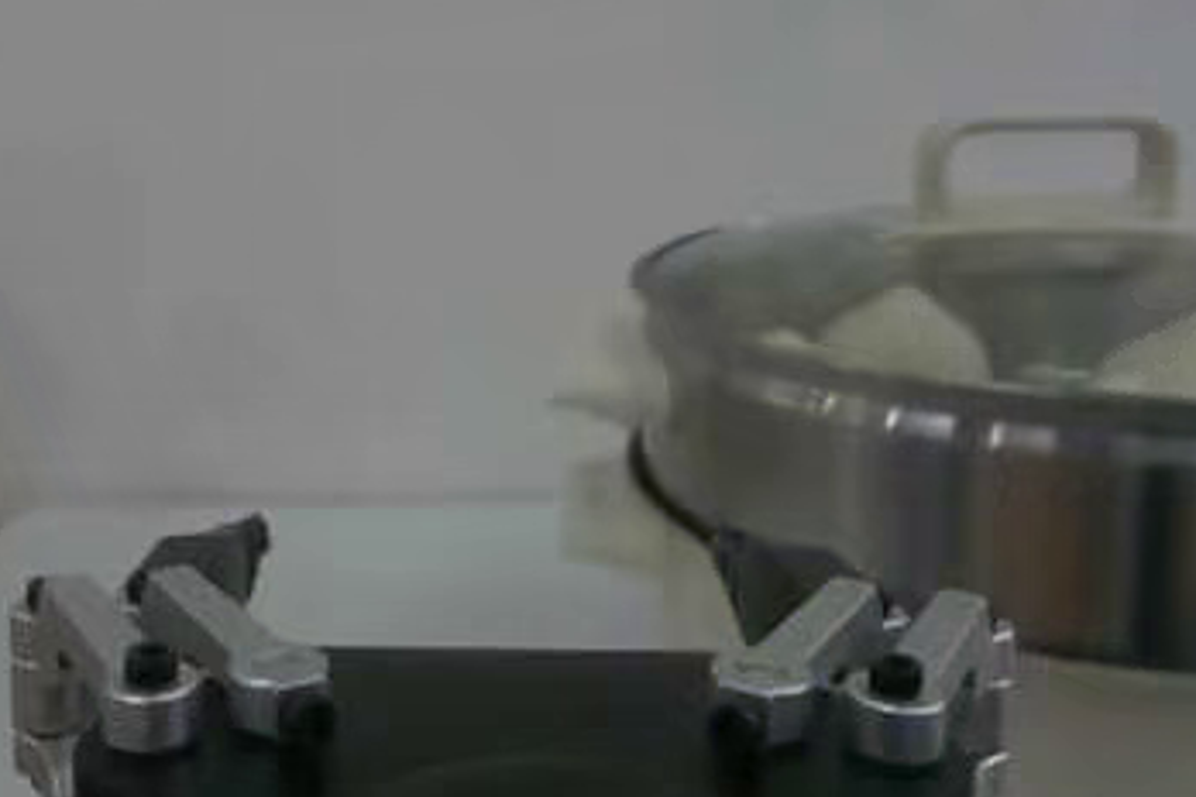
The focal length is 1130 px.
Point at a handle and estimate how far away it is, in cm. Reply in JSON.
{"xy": [1149, 197], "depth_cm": 69.9}
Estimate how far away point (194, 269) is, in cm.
74.8
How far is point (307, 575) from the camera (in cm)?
67.4
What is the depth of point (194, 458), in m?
0.774
